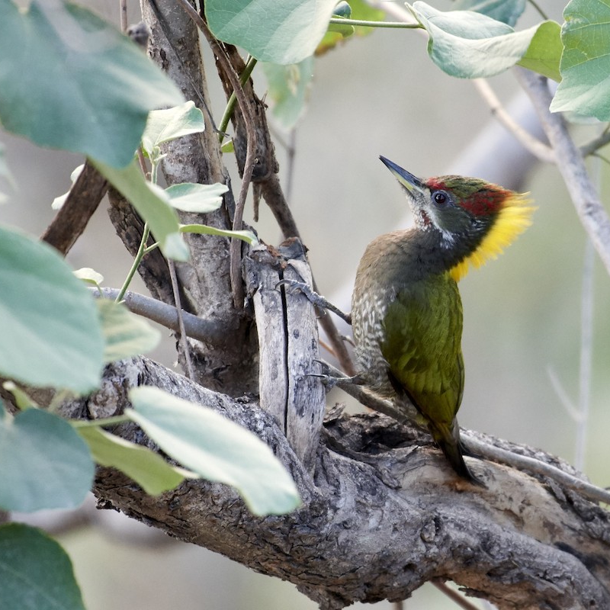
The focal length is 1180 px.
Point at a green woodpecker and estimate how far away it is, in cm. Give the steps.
Position in the image: (428, 296)
Endpoints: (403, 409), (455, 175)
Size in pixels = sqrt((455 - 403)^2 + (409 - 175)^2) = 240 px
Actual size ≈ 14.0 cm
Depth = focal length * actual size / size in pixels = 1180 * 14.0 / 240 = 68.8 cm
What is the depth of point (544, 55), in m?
0.511
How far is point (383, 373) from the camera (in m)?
0.684
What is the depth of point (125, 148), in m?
0.357
